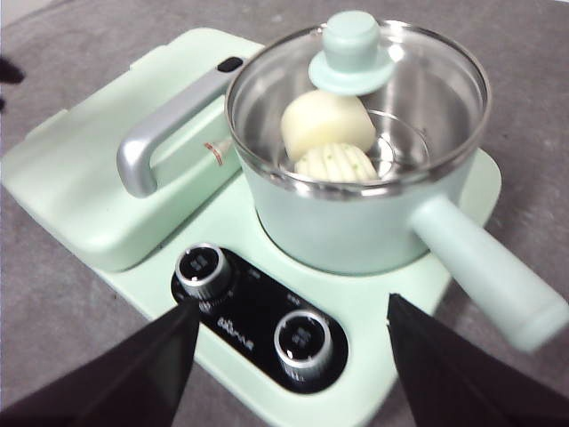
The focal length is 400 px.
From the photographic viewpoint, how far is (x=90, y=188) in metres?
0.30

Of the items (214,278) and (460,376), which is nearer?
(460,376)

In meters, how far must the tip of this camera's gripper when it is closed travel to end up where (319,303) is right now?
0.14

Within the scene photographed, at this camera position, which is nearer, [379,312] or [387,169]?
[379,312]

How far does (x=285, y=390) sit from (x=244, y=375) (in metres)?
0.03

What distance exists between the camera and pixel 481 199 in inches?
11.89

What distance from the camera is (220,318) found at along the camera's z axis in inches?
10.25

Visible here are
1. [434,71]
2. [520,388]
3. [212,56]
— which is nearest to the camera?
[520,388]

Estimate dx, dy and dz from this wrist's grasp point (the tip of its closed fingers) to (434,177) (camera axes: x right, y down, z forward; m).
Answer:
(0.072, -0.047, 0.084)

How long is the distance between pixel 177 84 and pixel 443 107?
23.7 centimetres

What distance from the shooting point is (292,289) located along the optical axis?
10.60 inches

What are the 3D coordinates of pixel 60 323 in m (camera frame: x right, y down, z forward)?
(-0.191, 0.092, 0.334)

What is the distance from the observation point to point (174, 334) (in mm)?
101

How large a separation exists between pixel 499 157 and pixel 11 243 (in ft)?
1.59

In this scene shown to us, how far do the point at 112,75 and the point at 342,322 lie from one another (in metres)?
0.49

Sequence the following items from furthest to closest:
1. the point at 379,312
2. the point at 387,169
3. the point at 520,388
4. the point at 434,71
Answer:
the point at 387,169 > the point at 434,71 > the point at 379,312 > the point at 520,388

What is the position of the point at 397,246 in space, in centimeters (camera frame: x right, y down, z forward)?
(6.5, 2.1, 24.4)

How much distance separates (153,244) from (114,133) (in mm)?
112

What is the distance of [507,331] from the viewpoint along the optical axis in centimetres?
18.4

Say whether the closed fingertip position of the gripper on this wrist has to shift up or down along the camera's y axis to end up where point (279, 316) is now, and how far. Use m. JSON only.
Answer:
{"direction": "down", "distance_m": 0.037}

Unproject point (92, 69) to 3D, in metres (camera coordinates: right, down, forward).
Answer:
(-0.286, -0.204, 0.577)

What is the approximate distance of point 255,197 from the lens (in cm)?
26.5

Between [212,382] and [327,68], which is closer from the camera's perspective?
[327,68]

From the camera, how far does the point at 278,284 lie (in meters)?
0.27

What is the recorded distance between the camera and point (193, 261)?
0.27 m

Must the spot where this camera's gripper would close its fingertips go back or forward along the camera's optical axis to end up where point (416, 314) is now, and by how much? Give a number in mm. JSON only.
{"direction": "back", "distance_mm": 18}

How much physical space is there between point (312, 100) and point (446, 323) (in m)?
0.19
